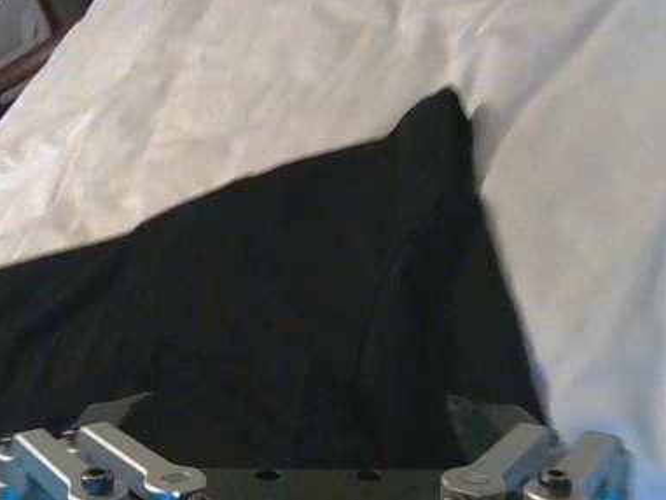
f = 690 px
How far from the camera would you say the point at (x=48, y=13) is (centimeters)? Roughly 294.8 centimeters.
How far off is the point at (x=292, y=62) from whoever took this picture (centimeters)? The point at (x=292, y=62) sits about 64.0 centimeters away.
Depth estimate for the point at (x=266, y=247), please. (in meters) I'd estimate 0.402 meters.
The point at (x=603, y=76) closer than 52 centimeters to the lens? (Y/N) Y.
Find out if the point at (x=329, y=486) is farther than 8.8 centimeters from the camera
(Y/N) Y.
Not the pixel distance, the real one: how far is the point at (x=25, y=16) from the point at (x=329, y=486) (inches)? That's roughly 139.0 inches.
